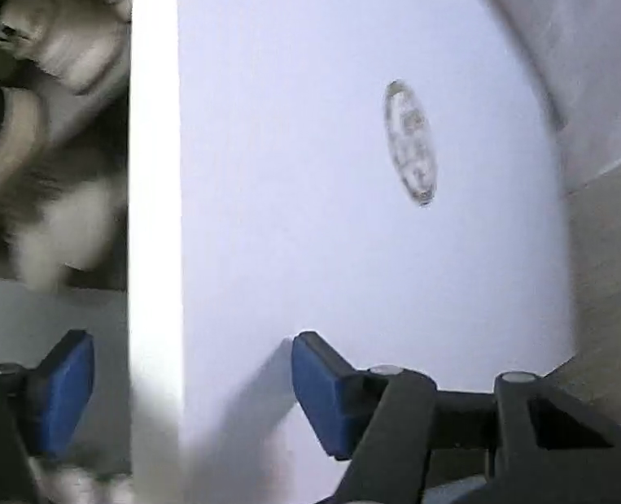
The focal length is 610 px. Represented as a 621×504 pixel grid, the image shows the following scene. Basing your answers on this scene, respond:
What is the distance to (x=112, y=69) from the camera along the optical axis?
1.722 feet

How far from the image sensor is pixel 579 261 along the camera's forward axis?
3.083ft

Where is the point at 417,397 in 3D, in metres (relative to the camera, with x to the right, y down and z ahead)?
(0.017, 0.023, 0.093)

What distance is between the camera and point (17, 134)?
0.530m

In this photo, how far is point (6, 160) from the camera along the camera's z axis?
0.540 metres

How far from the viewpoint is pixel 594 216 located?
93.5 centimetres

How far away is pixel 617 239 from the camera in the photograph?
910mm

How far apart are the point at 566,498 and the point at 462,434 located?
0.030 m

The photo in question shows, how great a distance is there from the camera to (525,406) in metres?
0.086

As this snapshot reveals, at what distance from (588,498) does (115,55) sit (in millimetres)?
549

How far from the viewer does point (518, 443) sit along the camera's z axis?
77 mm

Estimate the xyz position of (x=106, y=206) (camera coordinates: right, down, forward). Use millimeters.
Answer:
(-253, -57, 724)
